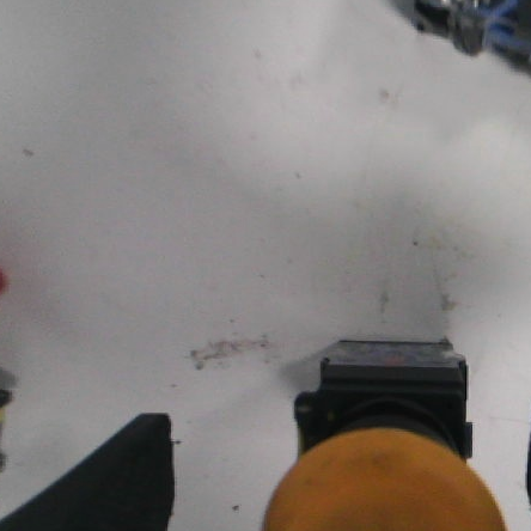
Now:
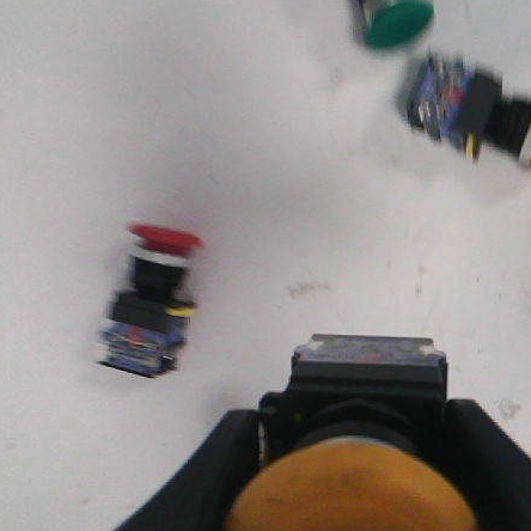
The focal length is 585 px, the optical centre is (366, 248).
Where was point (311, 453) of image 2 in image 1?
on the gripper
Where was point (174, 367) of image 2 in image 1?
out of view
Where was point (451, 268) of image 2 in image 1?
[503, 300]
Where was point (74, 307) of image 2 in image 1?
out of view
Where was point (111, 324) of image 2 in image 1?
out of view
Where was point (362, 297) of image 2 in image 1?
hidden
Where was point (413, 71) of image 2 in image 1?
out of view
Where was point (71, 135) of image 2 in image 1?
out of view
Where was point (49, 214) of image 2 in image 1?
out of view
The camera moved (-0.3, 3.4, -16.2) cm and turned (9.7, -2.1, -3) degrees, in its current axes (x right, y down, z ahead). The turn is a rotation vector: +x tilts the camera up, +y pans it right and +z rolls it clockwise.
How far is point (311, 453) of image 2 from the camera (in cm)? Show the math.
Match in image 1: it moves with the camera, so can't triangulate
Depth ≈ 8.1 cm
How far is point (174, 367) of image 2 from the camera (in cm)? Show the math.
Match in image 1: out of view, so can't triangulate
Depth ≈ 32.0 cm
